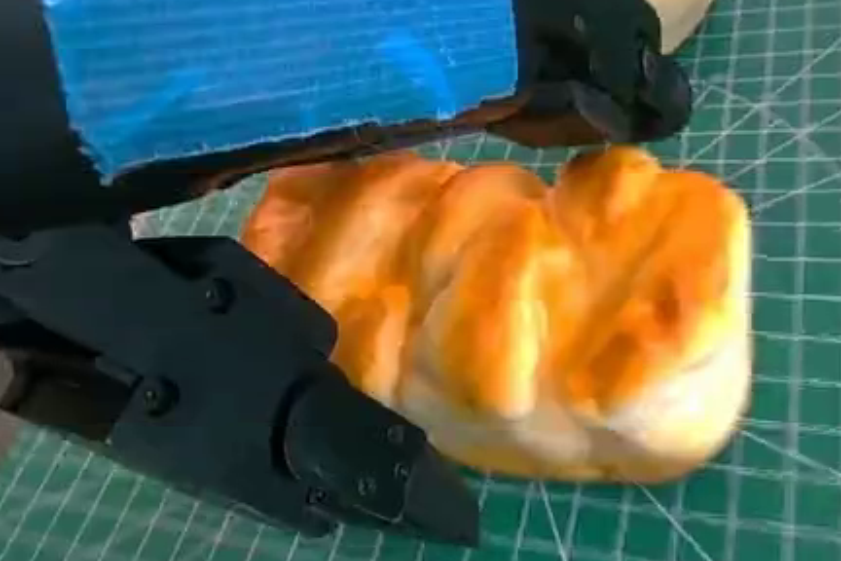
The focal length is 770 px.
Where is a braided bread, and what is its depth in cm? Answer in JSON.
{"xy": [528, 304], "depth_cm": 12.9}
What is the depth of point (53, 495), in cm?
18.5
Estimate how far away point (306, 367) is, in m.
0.093
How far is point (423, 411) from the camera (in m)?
0.137
